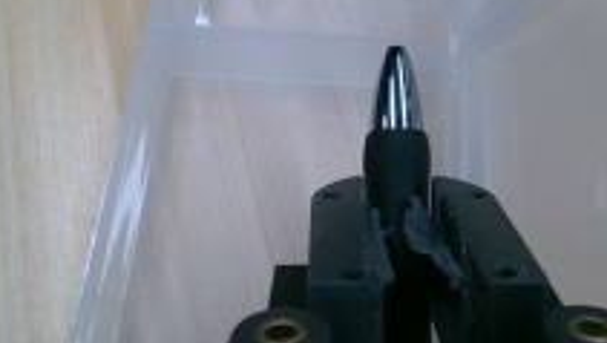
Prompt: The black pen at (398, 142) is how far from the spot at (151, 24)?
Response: It's about 3.4 in.

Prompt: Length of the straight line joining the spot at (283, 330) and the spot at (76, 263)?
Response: Around 3.3 in, point to point.

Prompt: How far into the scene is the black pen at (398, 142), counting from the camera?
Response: Looks like 4.5 in.

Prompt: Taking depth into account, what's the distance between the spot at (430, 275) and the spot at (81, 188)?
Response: 3.6 in

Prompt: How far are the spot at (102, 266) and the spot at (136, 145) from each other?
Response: roughly 1.2 in

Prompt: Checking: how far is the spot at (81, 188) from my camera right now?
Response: The camera is 5.9 in from the spot at (81, 188).

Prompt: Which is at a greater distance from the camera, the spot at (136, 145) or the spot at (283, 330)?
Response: The spot at (136, 145), I'd say.

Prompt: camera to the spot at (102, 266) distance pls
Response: 5.5 in or so.

